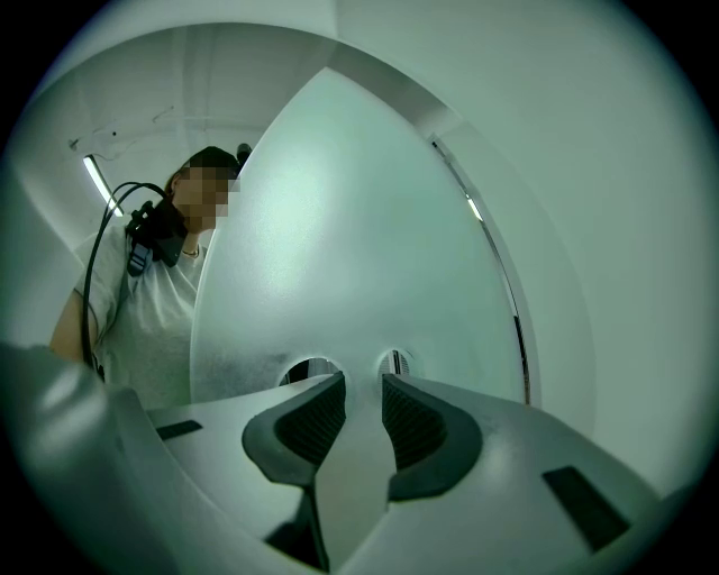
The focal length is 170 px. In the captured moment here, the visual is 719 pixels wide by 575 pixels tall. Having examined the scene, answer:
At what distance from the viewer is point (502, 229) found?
555mm

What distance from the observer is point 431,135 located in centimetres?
86.3

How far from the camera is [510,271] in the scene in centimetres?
53.1

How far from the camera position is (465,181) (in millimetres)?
698
